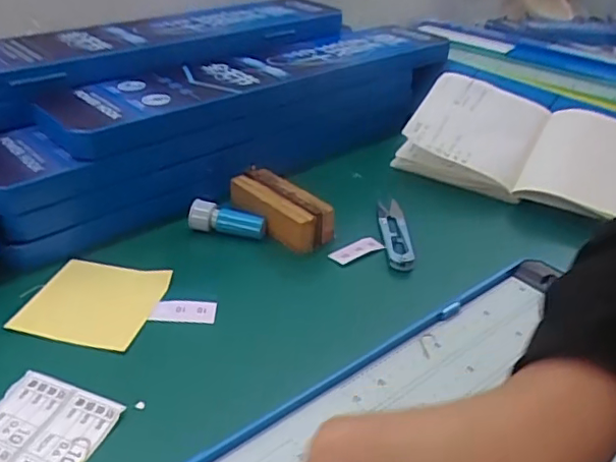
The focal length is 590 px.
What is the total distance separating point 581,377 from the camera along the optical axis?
194 millimetres

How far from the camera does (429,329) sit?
1.261 ft

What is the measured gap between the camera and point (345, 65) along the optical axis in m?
0.58

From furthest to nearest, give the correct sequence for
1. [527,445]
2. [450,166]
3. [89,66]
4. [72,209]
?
[450,166] → [89,66] → [72,209] → [527,445]

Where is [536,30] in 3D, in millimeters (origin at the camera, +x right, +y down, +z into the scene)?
(362, -319, 930)

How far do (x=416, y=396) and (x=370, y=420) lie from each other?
0.509 ft

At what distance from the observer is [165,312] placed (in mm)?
398

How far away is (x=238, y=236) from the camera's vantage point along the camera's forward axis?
481mm

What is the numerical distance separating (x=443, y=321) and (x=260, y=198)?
18.0 cm

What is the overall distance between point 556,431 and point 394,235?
0.30 metres

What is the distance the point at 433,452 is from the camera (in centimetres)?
18.4

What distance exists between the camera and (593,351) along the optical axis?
0.684 ft

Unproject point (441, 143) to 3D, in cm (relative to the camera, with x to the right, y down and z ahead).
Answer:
(12.9, -8.4, 56.6)

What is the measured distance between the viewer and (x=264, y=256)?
0.48m

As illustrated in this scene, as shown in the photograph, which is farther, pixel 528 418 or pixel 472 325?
pixel 472 325

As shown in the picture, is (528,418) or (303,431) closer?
(528,418)

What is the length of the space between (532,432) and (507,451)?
1.0 cm

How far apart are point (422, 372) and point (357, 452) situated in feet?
0.58

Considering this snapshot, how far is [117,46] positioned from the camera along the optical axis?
0.53 meters

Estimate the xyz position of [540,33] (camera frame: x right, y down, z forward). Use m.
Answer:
(0.366, -0.312, 0.922)

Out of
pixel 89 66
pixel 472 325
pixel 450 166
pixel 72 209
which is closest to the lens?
pixel 472 325

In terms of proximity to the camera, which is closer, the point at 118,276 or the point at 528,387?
the point at 528,387

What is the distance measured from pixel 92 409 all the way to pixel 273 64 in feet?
1.21
